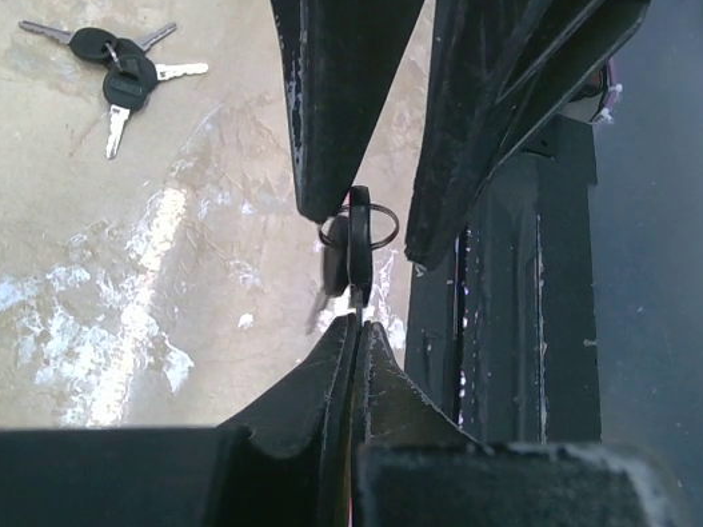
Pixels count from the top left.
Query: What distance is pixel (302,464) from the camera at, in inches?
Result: Maybe 2.0 inches.
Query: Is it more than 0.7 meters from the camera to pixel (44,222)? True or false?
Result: false
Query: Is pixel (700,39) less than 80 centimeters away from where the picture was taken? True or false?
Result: true
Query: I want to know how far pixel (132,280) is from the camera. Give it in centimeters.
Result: I'd say 32.2 centimeters.
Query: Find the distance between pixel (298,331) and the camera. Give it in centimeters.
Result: Depth: 33.8 centimeters.
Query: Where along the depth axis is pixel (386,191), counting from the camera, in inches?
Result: I'd say 15.4 inches.
